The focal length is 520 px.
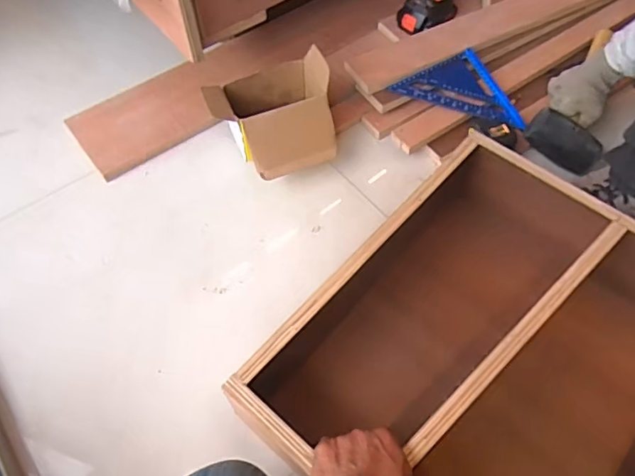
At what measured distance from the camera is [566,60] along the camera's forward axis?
3.159ft

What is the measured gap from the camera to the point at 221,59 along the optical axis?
971 millimetres

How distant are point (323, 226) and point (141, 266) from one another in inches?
11.27

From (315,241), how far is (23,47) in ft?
2.444

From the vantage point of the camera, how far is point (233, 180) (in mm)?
859

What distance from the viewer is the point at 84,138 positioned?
2.870 feet

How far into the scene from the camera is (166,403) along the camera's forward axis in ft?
2.256

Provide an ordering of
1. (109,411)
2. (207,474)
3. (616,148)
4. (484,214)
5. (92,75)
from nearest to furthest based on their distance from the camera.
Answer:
1. (207,474)
2. (109,411)
3. (484,214)
4. (616,148)
5. (92,75)

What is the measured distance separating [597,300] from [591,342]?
61mm

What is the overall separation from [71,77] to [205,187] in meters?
0.427

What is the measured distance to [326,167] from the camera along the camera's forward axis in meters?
0.874

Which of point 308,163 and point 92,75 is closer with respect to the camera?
point 308,163

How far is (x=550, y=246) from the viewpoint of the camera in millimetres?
748

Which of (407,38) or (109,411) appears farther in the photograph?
(407,38)

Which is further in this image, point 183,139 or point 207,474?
point 183,139

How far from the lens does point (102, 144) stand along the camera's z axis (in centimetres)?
87.2

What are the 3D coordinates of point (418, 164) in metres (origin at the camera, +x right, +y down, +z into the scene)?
(0.171, -0.125, 0.880)

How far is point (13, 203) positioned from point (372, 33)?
28.69 inches

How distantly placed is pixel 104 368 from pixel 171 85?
520 millimetres

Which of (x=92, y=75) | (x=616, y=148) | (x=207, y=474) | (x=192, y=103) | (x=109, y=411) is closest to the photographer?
(x=207, y=474)

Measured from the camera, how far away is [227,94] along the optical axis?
0.839 metres

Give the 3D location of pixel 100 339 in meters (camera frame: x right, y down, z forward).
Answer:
(-0.305, 0.143, 0.729)

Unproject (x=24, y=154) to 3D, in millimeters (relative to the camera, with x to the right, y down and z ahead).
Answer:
(-529, -151, 936)
